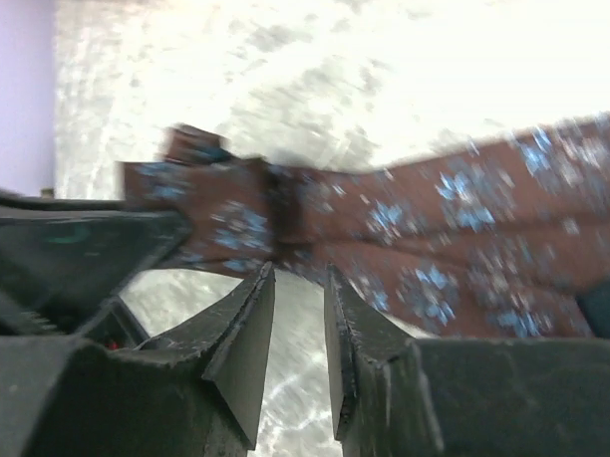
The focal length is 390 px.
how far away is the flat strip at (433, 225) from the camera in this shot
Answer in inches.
~6.9 inches
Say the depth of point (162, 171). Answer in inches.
~7.9 inches
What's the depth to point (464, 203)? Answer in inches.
~6.4 inches
